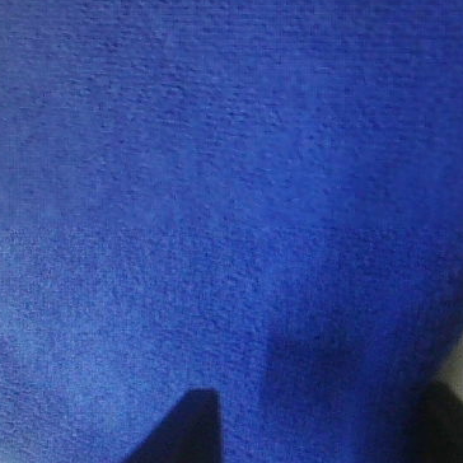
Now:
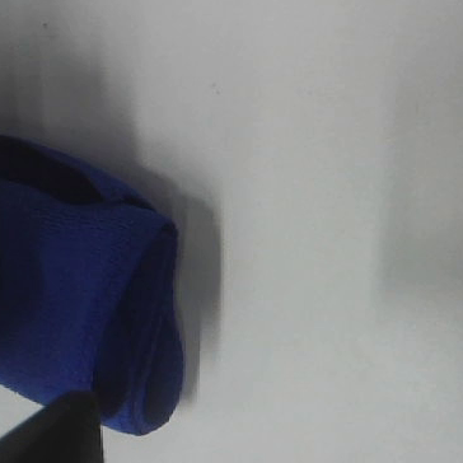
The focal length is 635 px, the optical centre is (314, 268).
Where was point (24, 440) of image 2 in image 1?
on the gripper
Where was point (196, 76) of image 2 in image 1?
out of view
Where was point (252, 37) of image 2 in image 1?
out of view
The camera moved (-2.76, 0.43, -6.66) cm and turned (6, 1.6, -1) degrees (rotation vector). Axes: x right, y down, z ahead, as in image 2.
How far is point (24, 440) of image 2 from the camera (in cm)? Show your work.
In image 1: it moves with the camera, so can't triangulate
Estimated depth ~ 9.5 cm
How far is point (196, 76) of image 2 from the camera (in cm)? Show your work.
In image 1: out of view, so can't triangulate
Estimated depth ~ 19.5 cm
